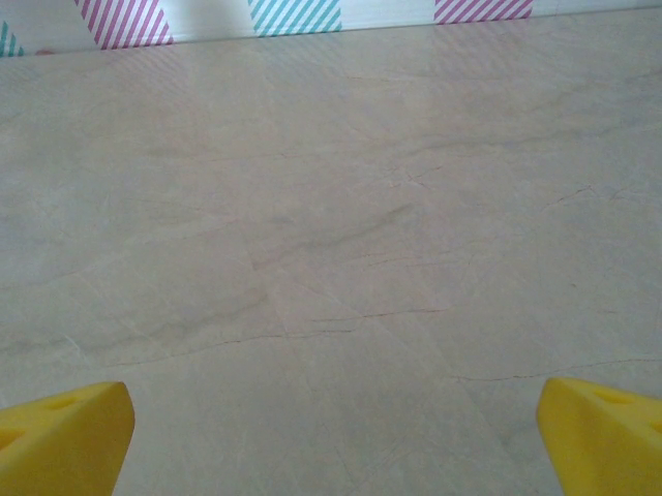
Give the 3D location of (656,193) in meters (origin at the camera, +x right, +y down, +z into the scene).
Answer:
(0.181, -0.031, 0.221)

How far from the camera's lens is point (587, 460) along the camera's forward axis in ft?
0.253

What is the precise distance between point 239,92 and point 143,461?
0.918 feet

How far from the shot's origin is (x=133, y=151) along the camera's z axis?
298 mm

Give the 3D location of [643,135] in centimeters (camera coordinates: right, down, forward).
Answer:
(19.9, -7.1, 25.2)

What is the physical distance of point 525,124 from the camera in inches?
10.70

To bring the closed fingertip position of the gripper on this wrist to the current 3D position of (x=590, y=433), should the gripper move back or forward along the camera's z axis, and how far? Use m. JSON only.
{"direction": "back", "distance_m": 0.017}

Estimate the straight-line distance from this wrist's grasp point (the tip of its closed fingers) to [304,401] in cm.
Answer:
8.0

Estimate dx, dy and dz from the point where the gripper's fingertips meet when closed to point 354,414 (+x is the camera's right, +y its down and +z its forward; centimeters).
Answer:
(1.0, 3.1, 6.9)

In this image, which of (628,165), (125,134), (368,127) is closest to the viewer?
(628,165)

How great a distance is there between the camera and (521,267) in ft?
0.653

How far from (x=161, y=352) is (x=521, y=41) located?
0.368 m

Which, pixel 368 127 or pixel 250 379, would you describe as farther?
pixel 368 127

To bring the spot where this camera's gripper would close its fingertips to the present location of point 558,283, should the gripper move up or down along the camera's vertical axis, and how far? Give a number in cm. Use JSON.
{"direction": "up", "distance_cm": 1.9}

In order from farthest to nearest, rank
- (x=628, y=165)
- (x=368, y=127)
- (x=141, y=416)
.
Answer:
(x=368, y=127)
(x=628, y=165)
(x=141, y=416)

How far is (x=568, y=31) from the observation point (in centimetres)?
35.0

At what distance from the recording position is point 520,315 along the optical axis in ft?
0.597

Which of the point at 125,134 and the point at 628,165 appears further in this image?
the point at 125,134

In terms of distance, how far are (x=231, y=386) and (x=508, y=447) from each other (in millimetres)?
112

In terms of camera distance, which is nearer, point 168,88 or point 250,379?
point 250,379

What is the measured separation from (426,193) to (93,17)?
1.302ft

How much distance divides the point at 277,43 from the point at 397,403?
355 millimetres

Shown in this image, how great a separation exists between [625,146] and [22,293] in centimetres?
36.3

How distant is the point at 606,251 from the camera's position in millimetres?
200

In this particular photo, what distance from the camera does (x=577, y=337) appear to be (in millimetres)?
173

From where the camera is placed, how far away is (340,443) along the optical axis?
15.5 centimetres

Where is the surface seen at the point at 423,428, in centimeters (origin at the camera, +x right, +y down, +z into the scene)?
(3.8, 6.9, 15.6)
